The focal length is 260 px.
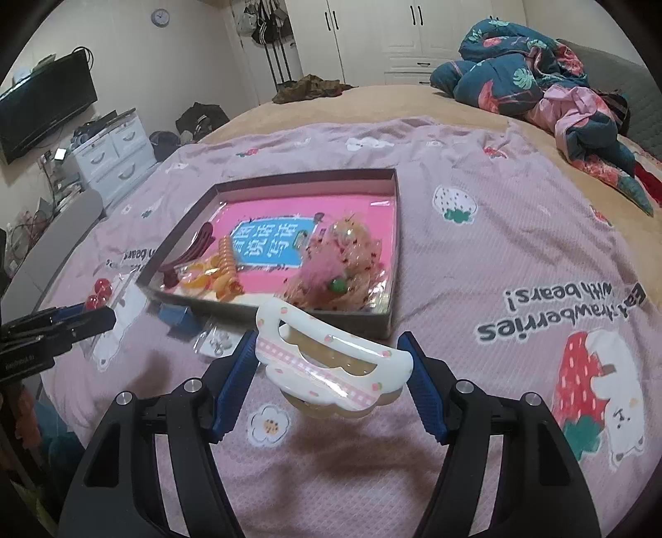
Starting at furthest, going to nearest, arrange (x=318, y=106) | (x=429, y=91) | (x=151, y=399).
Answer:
(x=429, y=91)
(x=318, y=106)
(x=151, y=399)

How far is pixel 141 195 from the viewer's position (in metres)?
0.552

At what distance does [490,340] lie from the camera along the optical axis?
17.1 cm

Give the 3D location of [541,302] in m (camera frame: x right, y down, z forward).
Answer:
(0.204, 0.030, 0.179)

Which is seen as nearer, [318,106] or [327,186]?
[327,186]

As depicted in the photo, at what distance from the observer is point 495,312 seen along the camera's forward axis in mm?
187

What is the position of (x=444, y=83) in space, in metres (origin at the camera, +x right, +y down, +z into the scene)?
(0.561, -0.913, 0.888)

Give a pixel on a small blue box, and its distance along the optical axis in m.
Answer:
(176,316), 0.224 m

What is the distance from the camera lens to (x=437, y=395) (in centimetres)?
7.0

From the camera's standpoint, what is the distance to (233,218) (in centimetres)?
37.2

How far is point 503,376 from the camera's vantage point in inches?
5.76

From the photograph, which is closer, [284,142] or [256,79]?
[284,142]

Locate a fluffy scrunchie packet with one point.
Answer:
(343, 261)

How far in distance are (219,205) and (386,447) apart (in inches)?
16.87

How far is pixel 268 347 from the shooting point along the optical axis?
108 mm

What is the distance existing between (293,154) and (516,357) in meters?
0.505

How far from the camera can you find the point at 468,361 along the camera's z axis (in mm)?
166

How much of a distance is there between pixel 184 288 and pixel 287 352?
0.234m

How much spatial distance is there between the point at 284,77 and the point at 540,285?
3.485 metres
